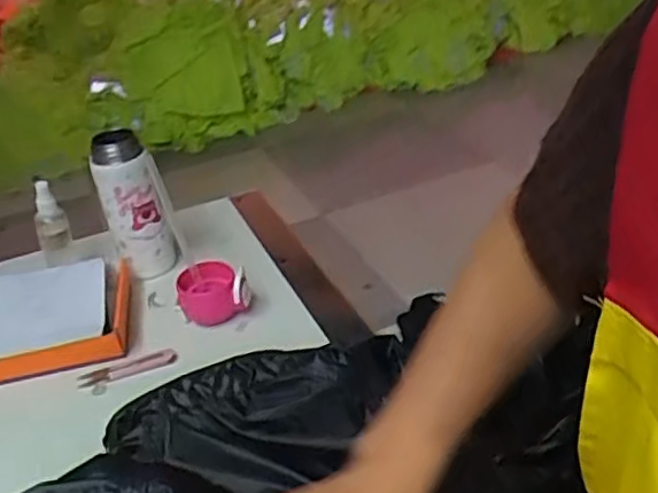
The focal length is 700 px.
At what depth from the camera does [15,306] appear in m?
0.870

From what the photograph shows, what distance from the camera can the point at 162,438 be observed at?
0.606m

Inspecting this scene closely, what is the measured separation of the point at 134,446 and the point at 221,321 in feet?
0.732

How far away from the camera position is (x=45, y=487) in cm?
52.2

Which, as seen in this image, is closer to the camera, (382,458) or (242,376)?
(382,458)

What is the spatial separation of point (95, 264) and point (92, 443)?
230 millimetres

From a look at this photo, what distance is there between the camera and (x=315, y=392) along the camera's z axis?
628 mm

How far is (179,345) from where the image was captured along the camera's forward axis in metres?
0.772

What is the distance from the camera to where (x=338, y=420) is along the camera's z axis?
61.9 cm

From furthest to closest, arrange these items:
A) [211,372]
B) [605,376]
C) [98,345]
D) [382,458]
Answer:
[98,345] > [211,372] > [382,458] > [605,376]

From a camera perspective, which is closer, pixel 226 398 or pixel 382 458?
pixel 382 458

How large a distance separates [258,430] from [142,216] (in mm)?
364

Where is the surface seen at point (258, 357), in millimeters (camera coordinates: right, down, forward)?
(-66, 105, 664)

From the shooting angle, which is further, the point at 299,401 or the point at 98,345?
the point at 98,345

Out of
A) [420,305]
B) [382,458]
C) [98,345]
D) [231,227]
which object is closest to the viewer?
[382,458]

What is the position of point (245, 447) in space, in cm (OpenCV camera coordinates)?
(-7.2, 17.3, 60.3)

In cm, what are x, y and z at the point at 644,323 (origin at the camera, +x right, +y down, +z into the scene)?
(11.0, 2.7, 24.4)

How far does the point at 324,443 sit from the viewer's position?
610 millimetres

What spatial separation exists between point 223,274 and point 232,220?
192mm

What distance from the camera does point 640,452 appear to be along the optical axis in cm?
25.2

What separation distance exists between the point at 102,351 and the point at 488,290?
0.477 metres

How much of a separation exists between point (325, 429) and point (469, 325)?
22.9 centimetres

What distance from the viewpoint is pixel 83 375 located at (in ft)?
2.434
